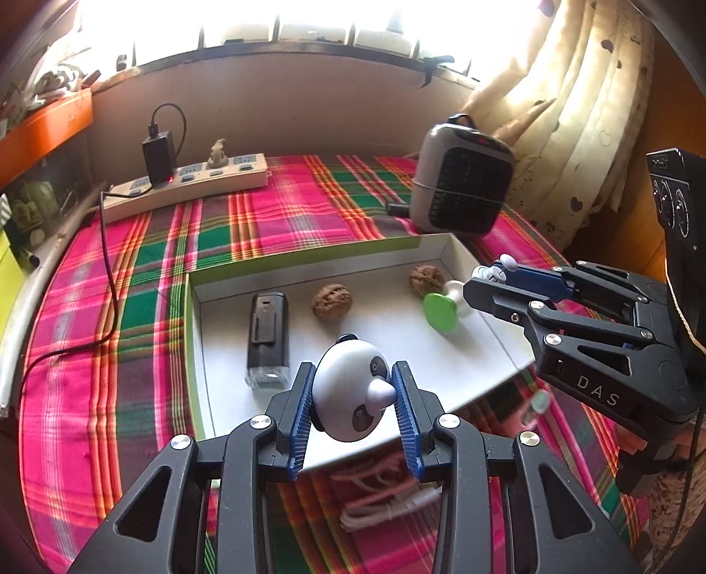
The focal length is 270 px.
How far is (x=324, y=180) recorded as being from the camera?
370mm

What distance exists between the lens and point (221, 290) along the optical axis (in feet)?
0.646

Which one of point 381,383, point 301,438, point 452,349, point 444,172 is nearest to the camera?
point 301,438

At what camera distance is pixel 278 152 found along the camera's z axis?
0.462m

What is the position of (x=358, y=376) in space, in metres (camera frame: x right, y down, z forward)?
(0.002, 0.030, 0.105)

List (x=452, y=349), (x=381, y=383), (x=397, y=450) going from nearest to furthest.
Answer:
(x=381, y=383) → (x=397, y=450) → (x=452, y=349)

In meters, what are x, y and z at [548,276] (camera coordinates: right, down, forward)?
(0.118, -0.014, 0.133)

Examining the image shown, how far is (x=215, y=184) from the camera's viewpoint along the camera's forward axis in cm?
30.2

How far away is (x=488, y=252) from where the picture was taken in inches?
12.19

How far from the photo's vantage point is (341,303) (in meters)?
0.193

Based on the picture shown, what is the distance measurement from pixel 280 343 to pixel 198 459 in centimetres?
10.9

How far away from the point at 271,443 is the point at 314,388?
0.032 metres

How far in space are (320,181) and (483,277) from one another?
299 millimetres

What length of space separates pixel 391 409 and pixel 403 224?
0.222 meters

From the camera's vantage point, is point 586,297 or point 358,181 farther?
point 358,181

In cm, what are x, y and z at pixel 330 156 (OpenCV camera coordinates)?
(-4.0, -26.0, 44.4)

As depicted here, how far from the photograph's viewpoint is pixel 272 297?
18.7cm

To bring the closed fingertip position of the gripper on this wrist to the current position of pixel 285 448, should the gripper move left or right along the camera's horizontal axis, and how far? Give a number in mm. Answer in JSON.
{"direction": "left", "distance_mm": 19}

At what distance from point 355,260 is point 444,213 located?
0.127 metres

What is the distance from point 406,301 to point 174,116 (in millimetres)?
511

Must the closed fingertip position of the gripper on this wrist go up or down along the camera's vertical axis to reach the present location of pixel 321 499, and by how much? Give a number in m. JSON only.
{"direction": "down", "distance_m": 0.080}

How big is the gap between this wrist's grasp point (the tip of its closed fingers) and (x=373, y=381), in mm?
25

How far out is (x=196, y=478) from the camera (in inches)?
2.16

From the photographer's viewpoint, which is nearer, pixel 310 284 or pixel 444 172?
pixel 310 284

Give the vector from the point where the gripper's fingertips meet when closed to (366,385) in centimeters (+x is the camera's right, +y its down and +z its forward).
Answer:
(0.6, -0.1, -2.6)

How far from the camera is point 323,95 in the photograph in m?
0.403

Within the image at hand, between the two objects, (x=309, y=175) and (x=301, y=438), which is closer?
(x=301, y=438)
